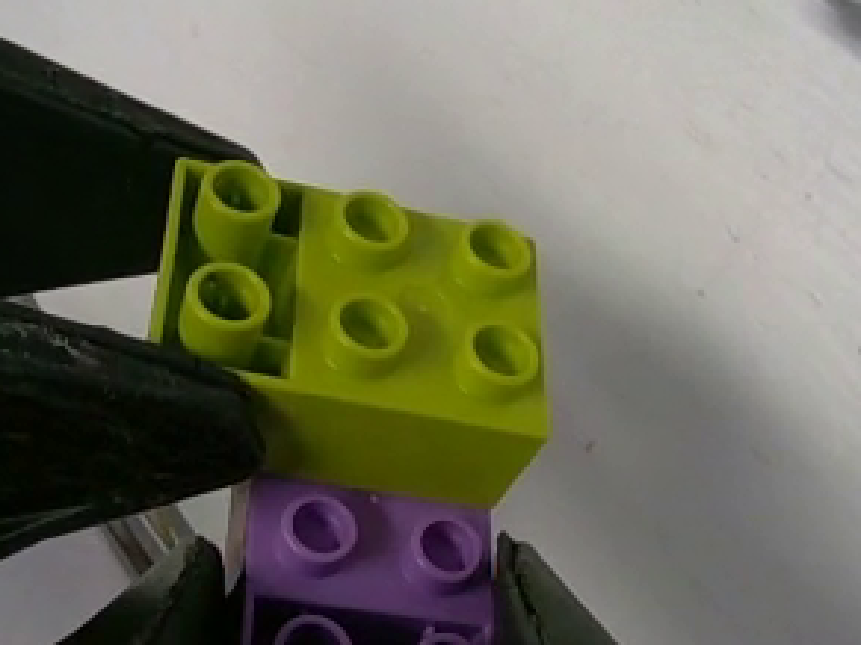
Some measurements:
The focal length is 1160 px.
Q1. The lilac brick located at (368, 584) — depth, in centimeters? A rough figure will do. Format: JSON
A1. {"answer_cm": 14}

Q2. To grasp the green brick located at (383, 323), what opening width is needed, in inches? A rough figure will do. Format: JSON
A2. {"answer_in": 2}

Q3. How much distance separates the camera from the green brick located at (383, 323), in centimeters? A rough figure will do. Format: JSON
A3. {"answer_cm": 13}

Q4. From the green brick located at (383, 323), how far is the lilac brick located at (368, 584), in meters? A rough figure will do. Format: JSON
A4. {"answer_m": 0.03}

